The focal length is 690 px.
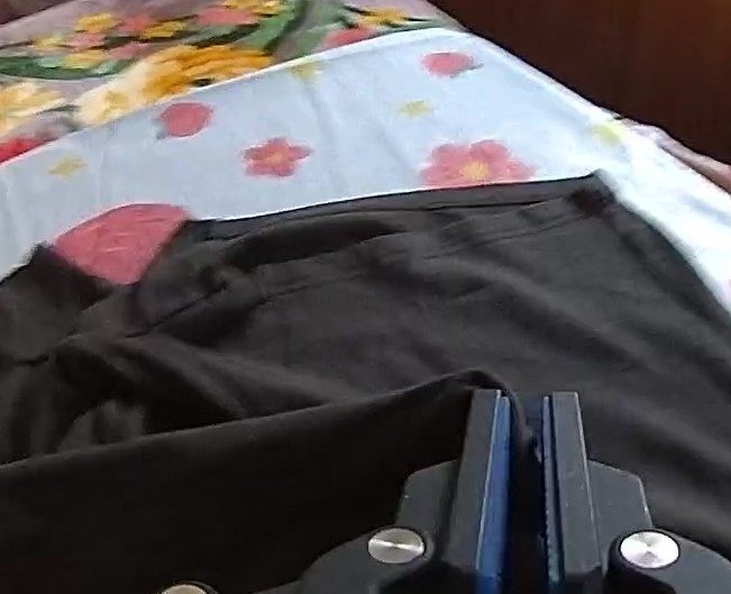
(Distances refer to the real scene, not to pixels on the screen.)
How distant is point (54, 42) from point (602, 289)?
3.771ft

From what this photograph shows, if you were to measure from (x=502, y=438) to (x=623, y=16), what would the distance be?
57.85 inches

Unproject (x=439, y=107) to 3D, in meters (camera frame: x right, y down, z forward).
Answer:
(0.040, -0.106, 0.378)

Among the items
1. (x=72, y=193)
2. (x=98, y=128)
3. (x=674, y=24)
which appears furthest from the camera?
(x=674, y=24)

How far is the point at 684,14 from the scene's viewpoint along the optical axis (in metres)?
1.19

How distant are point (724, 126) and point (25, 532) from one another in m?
1.40

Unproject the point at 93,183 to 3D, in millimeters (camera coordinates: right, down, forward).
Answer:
(-142, -54, 336)

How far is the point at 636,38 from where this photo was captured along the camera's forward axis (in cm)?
132.8

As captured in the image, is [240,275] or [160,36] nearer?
[240,275]

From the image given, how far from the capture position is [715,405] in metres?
0.23

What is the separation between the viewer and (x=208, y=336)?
0.819 feet

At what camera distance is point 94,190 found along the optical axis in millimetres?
333

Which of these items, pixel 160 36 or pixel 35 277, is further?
pixel 160 36

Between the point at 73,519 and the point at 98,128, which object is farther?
the point at 98,128

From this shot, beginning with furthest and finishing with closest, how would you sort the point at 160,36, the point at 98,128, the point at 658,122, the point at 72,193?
the point at 658,122 > the point at 160,36 > the point at 98,128 > the point at 72,193

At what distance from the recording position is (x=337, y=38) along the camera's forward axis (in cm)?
108.7

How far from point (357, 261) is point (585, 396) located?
10.7 centimetres

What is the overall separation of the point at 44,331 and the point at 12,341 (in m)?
0.01

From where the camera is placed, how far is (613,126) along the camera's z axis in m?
0.36

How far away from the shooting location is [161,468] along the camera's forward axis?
0.17 metres

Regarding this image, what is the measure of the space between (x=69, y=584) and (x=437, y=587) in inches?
5.72

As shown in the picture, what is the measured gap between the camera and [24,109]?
93.6 centimetres

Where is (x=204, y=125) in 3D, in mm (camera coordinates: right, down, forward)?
(-91, -92, 369)
